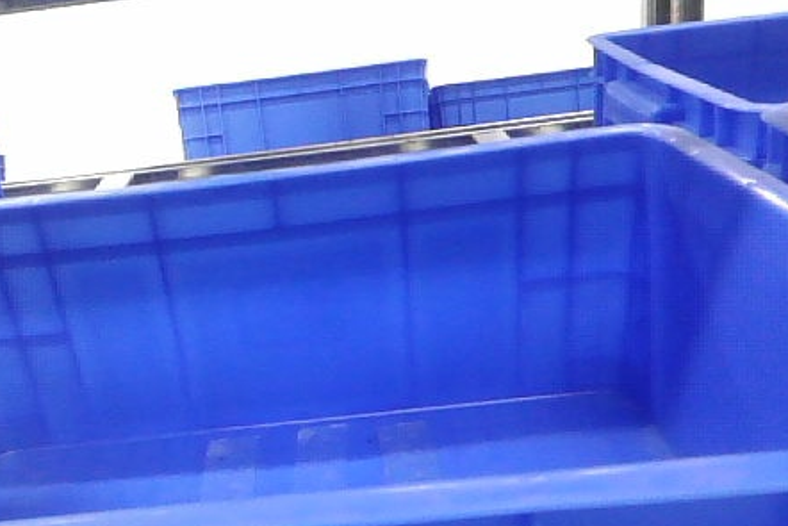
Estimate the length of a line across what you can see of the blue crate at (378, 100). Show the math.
True span: about 42.9 cm
Opposite edges: (181, 125), (428, 93)
Span in pixels = sqrt((428 - 181)^2 + (125 - 93)^2) = 249 px
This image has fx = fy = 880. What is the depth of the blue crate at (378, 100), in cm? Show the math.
Depth = focal length * true span / span in pixels = 880 * 42.9 / 249 = 151.6 cm
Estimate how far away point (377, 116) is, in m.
1.52
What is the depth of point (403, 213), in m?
0.49
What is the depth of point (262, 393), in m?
0.54
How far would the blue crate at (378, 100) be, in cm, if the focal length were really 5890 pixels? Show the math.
Depth = focal length * true span / span in pixels = 5890 * 42.9 / 249 = 1014.8 cm
